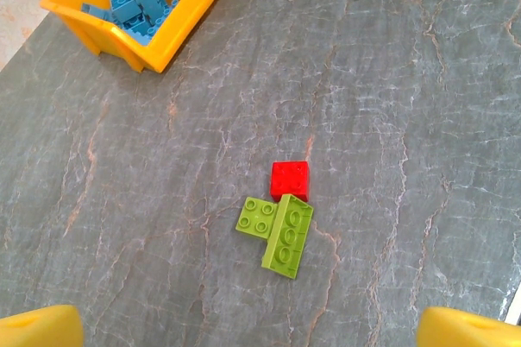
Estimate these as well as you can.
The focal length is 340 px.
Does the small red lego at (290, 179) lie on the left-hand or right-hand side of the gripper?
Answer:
For the small red lego at (290, 179), it's right.
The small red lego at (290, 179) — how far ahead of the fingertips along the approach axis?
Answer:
Approx. 0.205 metres.
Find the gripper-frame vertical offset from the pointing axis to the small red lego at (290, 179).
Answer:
Shift 0.045 metres down.
